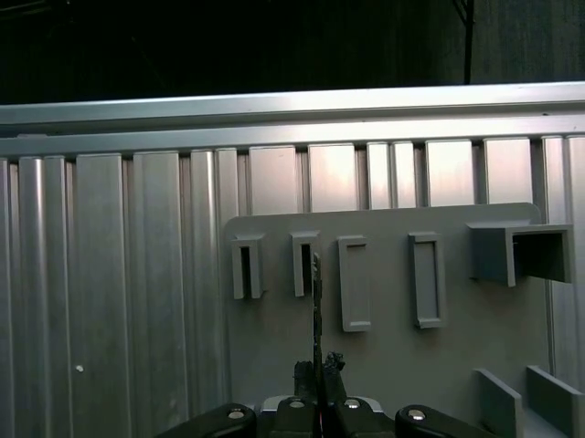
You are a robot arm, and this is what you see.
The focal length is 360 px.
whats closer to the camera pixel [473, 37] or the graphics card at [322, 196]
graphics card not found
